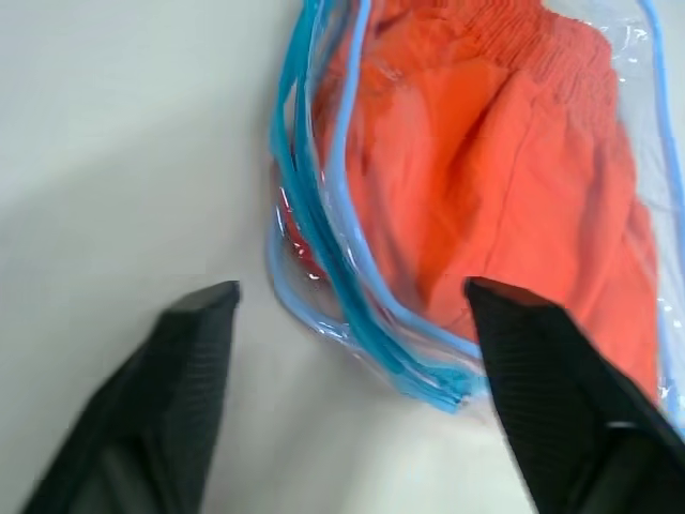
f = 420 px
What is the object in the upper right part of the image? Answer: It is a clear plastic pouch with blue edging that holds an orange fabric item with a gathered band.
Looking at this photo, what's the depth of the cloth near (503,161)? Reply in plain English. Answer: In camera coordinates, the cloth near (503,161) has a depth of 15.1 cm.
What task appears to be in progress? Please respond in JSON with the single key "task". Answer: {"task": "handling a clear zippered pouch containing folded fabric, possibly to grasp, open or close it"}
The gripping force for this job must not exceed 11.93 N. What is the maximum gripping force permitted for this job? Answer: The maximum permitted gripping force is 11.93 N.
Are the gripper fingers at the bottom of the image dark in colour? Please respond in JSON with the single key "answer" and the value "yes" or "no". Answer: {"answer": "yes"}
